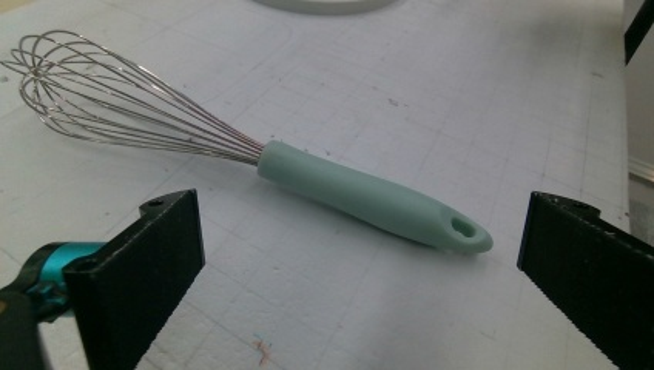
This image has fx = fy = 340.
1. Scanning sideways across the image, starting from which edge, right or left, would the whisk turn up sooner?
left
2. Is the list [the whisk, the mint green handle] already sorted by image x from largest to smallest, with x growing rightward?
no
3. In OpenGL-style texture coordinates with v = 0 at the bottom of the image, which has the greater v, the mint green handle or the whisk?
the whisk
